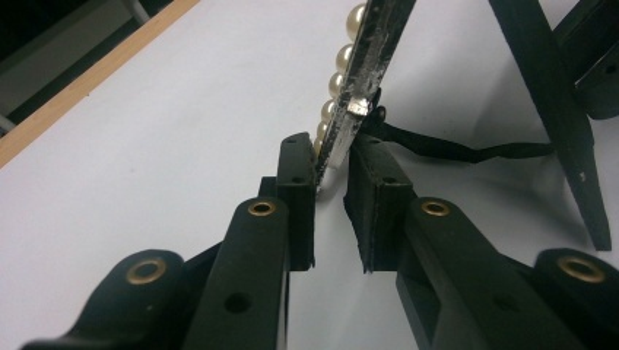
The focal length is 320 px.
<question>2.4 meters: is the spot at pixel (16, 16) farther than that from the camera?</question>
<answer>no</answer>
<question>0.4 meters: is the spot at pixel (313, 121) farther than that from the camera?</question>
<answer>no</answer>
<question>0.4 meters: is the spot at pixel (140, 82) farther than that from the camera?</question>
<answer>no</answer>
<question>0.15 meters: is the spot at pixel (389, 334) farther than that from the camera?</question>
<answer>no</answer>
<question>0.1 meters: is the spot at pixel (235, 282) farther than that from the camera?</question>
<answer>no</answer>
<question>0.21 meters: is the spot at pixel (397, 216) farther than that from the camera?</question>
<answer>no</answer>
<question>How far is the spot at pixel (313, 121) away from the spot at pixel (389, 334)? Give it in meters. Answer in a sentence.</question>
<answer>The actual distance between the spot at pixel (313, 121) and the spot at pixel (389, 334) is close to 0.127 meters.</answer>
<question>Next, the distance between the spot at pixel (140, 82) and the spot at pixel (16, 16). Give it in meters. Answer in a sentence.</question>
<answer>The straight-line distance between the spot at pixel (140, 82) and the spot at pixel (16, 16) is 1.821 meters.</answer>
